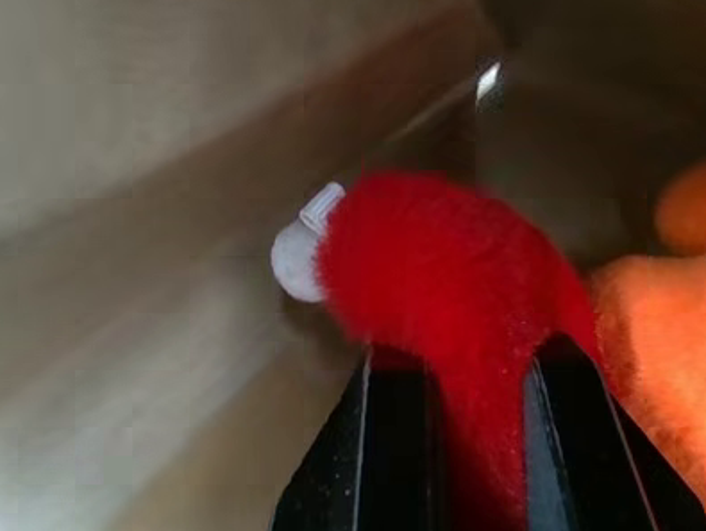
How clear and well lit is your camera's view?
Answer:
The view is somewhat blurry and unevenly lit, with a dim area at the upper right.
distance from the spot at pixel (x=653, y=308) to the round red plush toy @ (x=437, y=274)?
Answer:
Roughly 40 millimetres in a straight line.
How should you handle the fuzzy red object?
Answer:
Grip it gently but securely, since it looks soft and is likely to squash under pressure.
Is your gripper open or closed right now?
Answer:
It is at least partly open, with its two black jaws apart and fuzzy red material between them.
